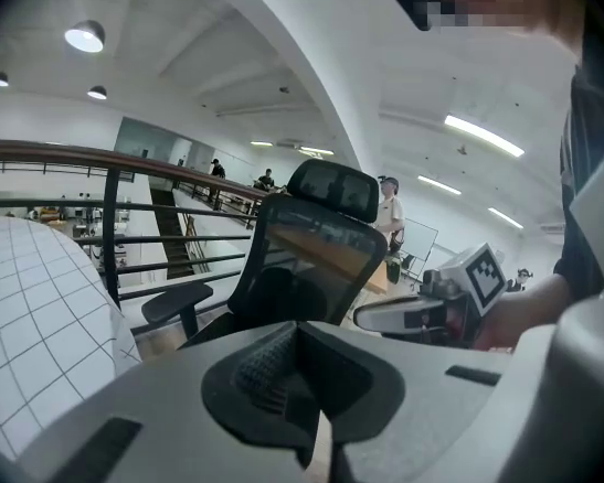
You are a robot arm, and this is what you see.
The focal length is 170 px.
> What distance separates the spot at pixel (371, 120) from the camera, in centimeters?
I'd estimate 273 cm.
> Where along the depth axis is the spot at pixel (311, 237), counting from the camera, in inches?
It's 25 in away.
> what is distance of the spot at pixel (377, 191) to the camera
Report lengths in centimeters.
The spot at pixel (377, 191) sits about 56 cm away.
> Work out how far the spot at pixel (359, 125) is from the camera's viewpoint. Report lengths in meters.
Maybe 2.32 m.
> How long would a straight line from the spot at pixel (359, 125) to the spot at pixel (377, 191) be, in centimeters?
About 255 cm apart.
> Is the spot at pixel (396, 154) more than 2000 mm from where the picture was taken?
Yes.
